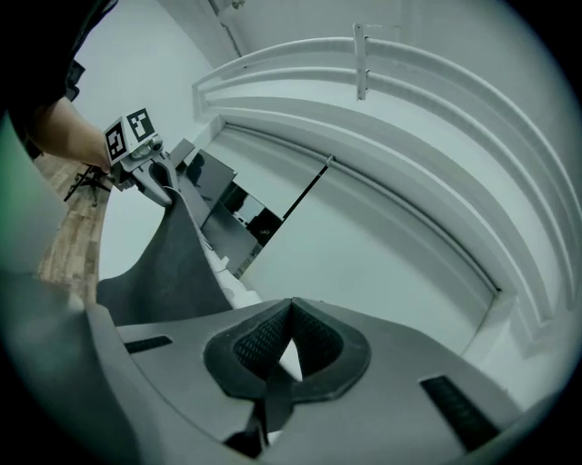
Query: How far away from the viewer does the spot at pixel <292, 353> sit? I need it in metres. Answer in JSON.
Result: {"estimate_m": 0.471}
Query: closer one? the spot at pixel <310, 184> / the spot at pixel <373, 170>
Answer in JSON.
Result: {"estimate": "spot at pixel <373, 170>"}
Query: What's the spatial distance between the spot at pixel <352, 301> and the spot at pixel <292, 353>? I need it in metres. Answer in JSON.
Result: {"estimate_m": 0.470}
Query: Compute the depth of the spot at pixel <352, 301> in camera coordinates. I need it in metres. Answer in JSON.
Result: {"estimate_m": 0.750}
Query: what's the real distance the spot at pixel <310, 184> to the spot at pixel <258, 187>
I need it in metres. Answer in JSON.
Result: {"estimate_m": 0.459}
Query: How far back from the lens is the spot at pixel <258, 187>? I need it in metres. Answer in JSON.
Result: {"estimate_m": 1.155}
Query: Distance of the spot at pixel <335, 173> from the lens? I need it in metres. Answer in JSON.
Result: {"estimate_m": 0.969}
